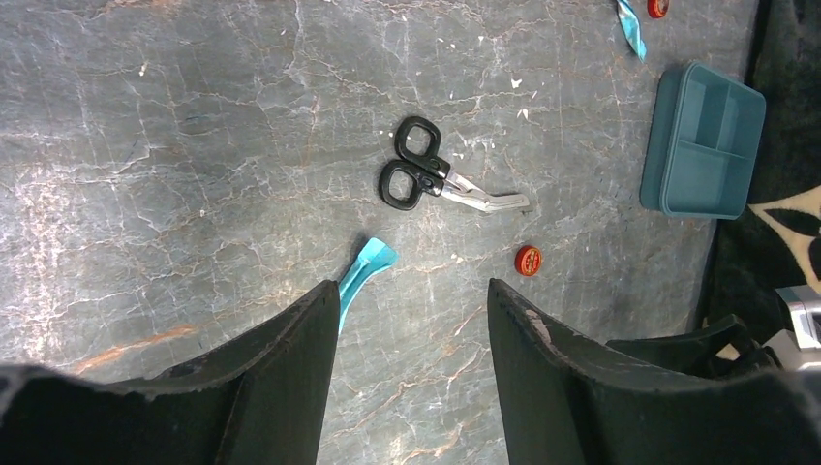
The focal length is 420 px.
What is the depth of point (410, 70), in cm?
27.1
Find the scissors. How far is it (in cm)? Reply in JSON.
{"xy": [437, 181], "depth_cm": 29.3}
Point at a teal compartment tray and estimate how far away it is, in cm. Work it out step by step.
Location: (708, 115)
Edge pixels: (690, 216), (716, 71)
Size in the image = √((716 − 690)² + (216 − 71)²) = 147 px
Actual size ≈ 16.8 cm
Distance = focal length × actual size ÷ size in the image = 420 × 16.8 ÷ 147 = 48.0 cm
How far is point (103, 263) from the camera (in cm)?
20.0
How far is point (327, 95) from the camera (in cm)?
24.4
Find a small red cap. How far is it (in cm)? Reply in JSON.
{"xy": [529, 257], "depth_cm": 35.7}
